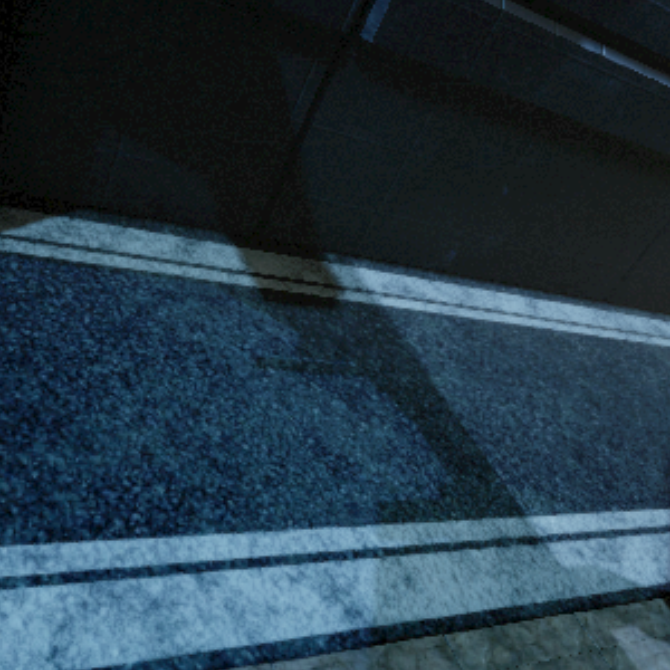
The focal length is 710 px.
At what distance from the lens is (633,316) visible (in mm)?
11302

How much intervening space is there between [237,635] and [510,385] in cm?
457

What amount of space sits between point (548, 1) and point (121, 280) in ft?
15.8

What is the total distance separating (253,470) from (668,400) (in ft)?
20.9

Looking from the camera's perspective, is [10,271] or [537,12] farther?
[537,12]

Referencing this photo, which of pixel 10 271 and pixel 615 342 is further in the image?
pixel 615 342

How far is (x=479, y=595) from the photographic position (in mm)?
5026

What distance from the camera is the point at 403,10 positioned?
638 centimetres

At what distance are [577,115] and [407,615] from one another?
5860mm

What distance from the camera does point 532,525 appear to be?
5900 millimetres

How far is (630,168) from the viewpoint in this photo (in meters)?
9.31

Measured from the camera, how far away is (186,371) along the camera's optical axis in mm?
5454

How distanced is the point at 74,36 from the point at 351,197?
10.8 feet

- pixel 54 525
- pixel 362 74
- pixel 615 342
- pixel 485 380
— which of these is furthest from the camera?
pixel 615 342

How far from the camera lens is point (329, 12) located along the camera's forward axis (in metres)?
6.11

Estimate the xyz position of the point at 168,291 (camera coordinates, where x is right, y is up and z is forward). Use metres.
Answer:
(-1.48, 0.39, 6.20)

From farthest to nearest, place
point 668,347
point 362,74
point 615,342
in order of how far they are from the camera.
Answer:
point 668,347 → point 615,342 → point 362,74

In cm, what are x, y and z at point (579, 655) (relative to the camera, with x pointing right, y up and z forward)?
(163, -215, 495)

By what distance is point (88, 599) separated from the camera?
3652 mm

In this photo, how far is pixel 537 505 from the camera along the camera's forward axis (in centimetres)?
615

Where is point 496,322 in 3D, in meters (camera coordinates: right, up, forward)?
(1.93, 0.15, 8.82)

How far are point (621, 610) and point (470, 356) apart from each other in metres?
3.00

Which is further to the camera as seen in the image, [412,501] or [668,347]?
[668,347]
